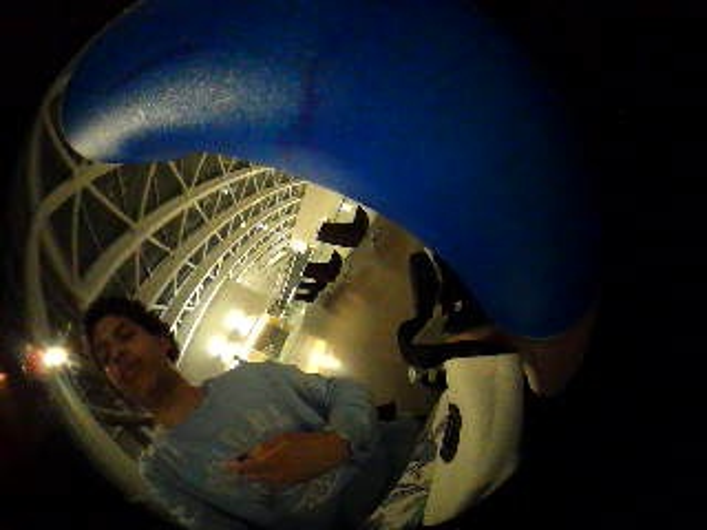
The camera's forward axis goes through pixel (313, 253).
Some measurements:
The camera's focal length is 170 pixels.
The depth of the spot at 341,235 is 2.69 m.
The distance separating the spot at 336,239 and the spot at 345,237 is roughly 0.15 m.
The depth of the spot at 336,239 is 2.74 m.
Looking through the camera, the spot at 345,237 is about 2.71 m away.
